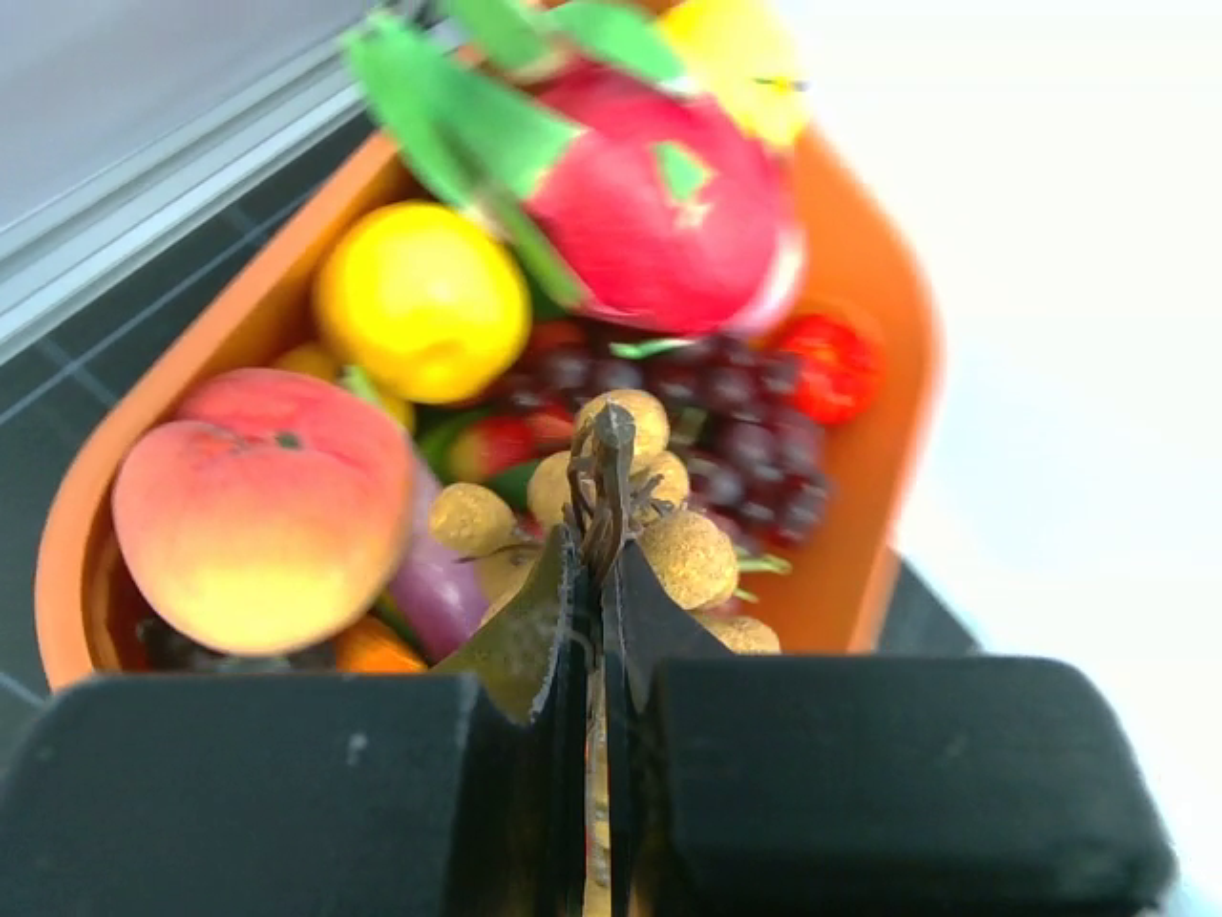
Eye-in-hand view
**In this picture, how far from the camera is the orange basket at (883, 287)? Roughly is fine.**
41 cm

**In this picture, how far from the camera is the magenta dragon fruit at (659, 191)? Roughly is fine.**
24 cm

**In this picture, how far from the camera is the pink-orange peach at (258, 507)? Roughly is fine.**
18 cm

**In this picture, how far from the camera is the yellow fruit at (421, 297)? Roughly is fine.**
25 cm

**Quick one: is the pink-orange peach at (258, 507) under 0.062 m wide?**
no

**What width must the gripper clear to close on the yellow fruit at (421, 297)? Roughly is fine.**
7 cm

